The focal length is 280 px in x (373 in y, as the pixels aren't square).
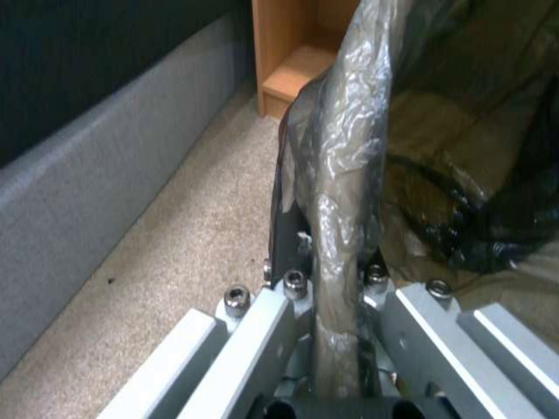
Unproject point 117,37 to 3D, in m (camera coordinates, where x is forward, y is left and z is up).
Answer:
(0.393, 0.226, 0.183)

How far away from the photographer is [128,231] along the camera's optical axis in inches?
20.66

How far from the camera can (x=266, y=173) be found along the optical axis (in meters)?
0.61

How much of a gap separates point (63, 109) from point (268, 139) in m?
0.40

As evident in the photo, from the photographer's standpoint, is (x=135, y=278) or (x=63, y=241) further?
(x=135, y=278)

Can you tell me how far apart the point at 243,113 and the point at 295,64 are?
0.16 meters

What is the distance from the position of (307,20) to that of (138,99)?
500 millimetres

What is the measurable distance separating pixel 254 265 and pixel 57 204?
0.956 ft

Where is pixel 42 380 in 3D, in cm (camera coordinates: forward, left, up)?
(39.5, 33.4, -17.8)

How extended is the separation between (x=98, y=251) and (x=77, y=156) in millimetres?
138

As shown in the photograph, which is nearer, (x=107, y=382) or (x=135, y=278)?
(x=107, y=382)

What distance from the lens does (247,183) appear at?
593mm

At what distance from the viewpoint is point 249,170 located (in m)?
0.61

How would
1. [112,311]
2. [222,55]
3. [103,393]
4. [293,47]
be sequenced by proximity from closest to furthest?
[103,393], [112,311], [222,55], [293,47]

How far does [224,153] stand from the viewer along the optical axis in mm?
645

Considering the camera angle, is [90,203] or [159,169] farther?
[159,169]

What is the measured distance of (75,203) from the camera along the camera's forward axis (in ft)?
1.33

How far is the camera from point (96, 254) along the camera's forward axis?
0.47 metres

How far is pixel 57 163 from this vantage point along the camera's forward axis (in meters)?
0.37

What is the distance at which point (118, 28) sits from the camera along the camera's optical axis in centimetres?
39.0

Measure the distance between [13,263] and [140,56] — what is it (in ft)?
0.89

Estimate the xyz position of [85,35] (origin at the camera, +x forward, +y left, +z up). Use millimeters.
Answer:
(355, 246, 168)

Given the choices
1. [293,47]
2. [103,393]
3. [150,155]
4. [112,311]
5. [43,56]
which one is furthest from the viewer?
[293,47]
